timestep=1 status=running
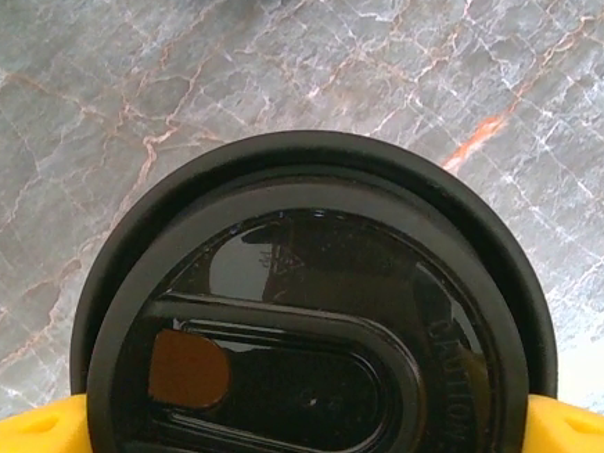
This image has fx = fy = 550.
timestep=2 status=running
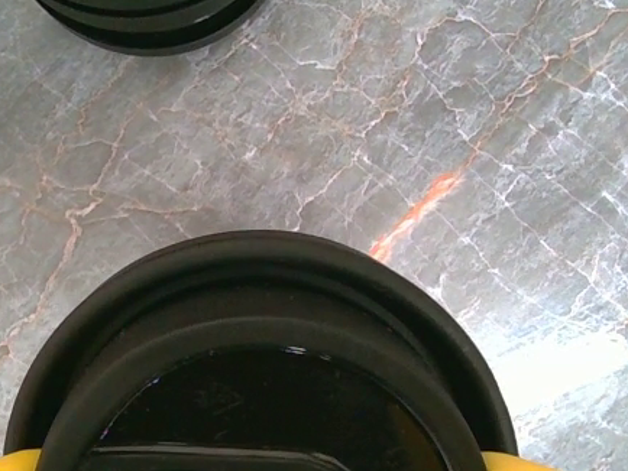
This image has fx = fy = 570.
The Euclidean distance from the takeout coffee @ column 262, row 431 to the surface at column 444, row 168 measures 15 cm.
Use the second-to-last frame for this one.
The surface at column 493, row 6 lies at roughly 21 cm from the camera.
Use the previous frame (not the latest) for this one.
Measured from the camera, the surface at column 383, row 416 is 9 cm away.
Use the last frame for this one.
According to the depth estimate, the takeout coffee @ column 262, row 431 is 8 cm from the camera.
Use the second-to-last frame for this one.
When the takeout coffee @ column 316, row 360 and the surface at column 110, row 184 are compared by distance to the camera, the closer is the takeout coffee @ column 316, row 360.
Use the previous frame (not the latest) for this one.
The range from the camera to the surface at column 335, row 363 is 9 cm.
